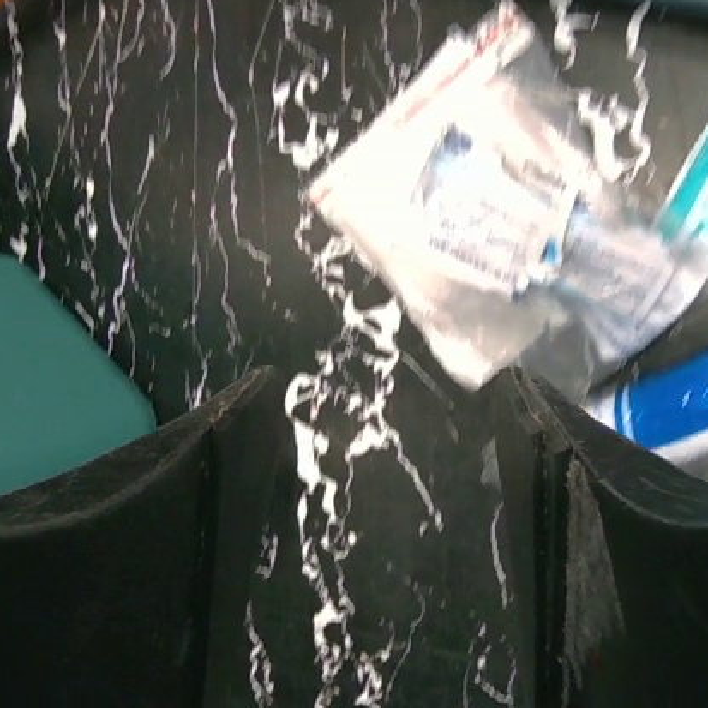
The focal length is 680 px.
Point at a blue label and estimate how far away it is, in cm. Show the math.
Position in the image: (669, 407)
Opposite edges: (660, 373), (685, 435)
Span in the image = √((685 - 660)² + (435 - 373)²) = 67 px
Real span ≈ 2.1 cm
Distance from the camera = focal length × real span / span in the image = 680 × 2.1 / 67 = 21.3 cm
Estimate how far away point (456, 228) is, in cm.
22.2
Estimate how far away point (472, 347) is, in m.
0.264
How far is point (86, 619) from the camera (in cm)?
6.3
